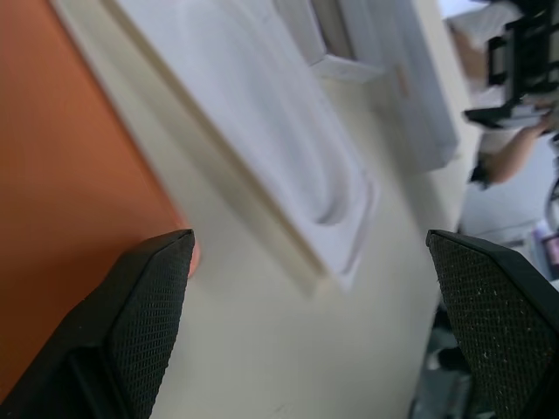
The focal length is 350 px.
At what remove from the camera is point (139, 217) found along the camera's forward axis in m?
0.097

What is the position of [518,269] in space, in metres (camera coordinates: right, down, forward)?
(0.048, 0.012, 0.069)

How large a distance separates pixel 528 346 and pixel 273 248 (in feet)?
0.354

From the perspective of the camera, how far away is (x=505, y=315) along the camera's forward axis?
6.6 cm

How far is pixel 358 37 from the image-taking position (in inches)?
11.03

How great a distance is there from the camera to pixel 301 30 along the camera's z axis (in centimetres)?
20.6

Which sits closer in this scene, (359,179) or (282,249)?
(282,249)

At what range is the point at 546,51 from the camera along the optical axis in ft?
0.783

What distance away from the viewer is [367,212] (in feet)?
0.754

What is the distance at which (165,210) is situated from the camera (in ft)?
0.350

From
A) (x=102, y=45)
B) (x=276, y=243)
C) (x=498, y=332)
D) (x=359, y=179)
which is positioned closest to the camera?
(x=498, y=332)

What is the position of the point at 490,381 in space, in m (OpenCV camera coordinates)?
(0.044, 0.036, 0.071)

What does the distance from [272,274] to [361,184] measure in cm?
10.4

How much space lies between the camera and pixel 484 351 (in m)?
0.073

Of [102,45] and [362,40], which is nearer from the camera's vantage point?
[102,45]

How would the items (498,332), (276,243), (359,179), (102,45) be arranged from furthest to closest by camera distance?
(359,179) > (276,243) > (102,45) > (498,332)

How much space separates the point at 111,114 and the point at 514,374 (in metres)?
0.115

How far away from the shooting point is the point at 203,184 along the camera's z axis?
0.134 m

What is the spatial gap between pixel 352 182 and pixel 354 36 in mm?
139

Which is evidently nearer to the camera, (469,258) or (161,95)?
(469,258)

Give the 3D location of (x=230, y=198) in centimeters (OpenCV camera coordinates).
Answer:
(-2.1, -0.5, 14.4)

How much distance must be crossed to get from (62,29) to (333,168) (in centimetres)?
14.8

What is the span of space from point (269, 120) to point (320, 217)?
0.058 m
